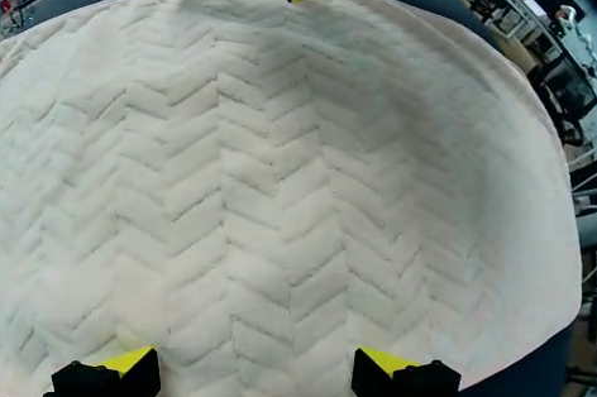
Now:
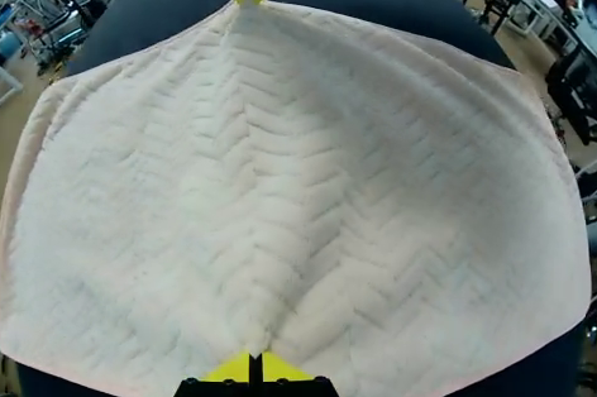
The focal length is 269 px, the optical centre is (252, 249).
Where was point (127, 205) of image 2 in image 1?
[42, 168]
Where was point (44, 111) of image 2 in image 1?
out of view
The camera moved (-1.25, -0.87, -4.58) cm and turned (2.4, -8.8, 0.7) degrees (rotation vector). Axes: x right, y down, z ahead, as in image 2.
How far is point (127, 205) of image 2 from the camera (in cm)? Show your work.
Match in image 1: (42, 168)
Lens distortion: too large to triangulate
Depth ≈ 18.4 cm
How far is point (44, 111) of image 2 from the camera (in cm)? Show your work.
Match in image 1: out of view, so can't triangulate
Depth ≈ 20.6 cm
